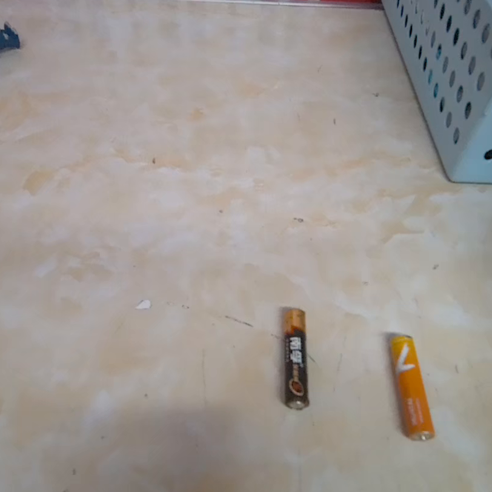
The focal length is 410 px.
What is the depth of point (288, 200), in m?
0.247
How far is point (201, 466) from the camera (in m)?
0.165
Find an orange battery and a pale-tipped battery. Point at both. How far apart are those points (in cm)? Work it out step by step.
Orange battery: at (413, 397), depth ≈ 17.4 cm
Pale-tipped battery: at (295, 394), depth ≈ 17.3 cm
Difference across the image ≈ 5.0 cm
Depth difference = 17.4 - 17.3 = 0.1 cm
Straight-line distance = √(difference across the image² + depth difference²) = √(5.0² + 0.1²) = 5.0 cm
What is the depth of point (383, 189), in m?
0.254
